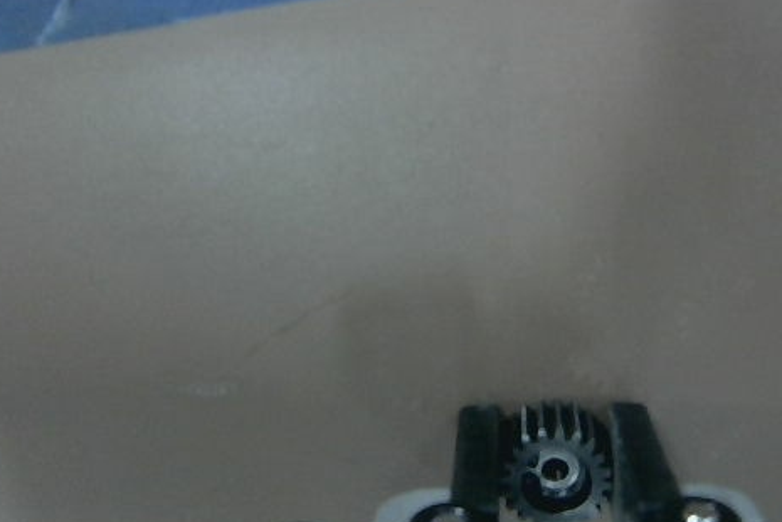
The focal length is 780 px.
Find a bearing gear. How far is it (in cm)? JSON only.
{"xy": [559, 475], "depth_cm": 13.1}
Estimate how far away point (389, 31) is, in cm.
13.6
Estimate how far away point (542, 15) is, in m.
0.14
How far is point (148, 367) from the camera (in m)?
0.15
